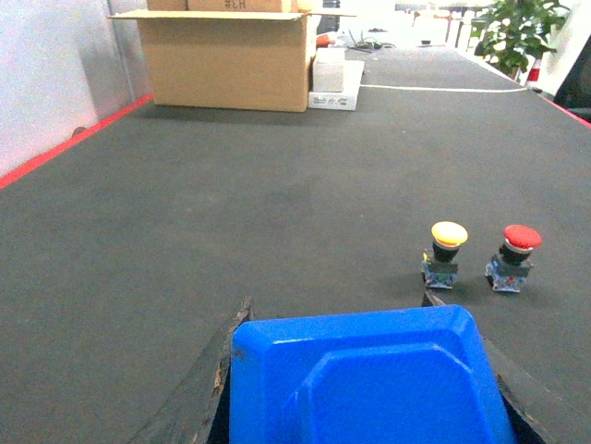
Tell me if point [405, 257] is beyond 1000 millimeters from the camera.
no

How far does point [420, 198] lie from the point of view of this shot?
approximately 659 millimeters

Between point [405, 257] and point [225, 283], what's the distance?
approximately 243 millimeters

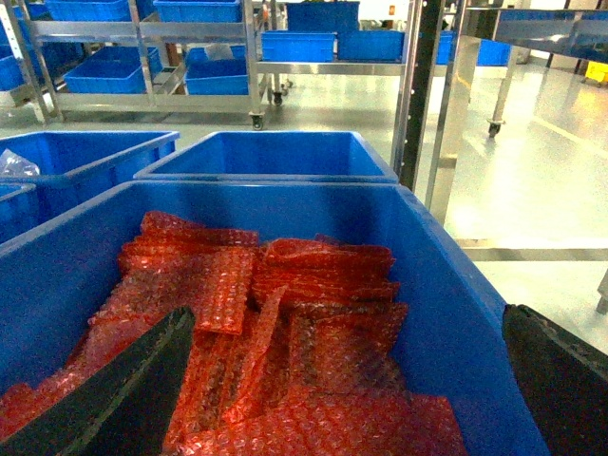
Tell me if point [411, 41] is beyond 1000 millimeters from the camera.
no

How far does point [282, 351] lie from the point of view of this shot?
approximately 306 millimeters

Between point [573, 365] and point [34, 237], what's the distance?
approximately 351 millimeters

